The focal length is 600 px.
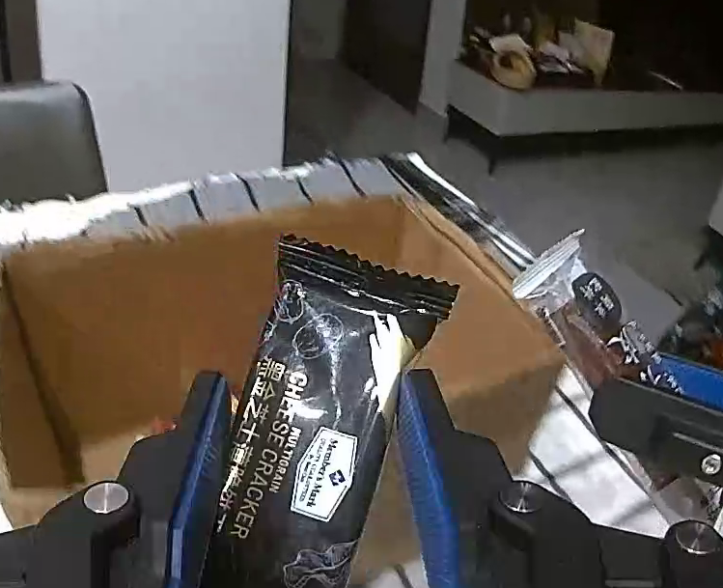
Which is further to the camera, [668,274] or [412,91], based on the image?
[412,91]

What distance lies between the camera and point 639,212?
2.294 meters

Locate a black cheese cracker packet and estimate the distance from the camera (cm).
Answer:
(319,450), 11.5 cm

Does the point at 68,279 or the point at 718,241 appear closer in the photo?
the point at 68,279

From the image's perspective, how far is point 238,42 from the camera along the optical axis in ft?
4.212

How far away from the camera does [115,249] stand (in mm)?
271

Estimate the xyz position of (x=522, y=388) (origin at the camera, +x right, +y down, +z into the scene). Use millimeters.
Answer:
(66, 39, 235)

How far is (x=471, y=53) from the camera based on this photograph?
2389 mm

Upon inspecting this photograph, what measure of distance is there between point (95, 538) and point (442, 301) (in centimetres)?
8.6

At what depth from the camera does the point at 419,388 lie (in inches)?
4.49

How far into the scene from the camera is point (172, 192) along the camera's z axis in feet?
1.996

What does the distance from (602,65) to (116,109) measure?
212.6 cm

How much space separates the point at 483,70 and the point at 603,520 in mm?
2259

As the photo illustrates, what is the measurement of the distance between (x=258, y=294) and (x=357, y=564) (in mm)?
156

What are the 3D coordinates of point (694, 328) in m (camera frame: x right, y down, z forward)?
(0.381, 0.047, 0.602)

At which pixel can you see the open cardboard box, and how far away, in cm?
(88, 353), 29.9 cm

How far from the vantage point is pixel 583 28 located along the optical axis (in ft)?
7.778

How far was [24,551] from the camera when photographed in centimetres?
6.9

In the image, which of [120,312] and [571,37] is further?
[571,37]
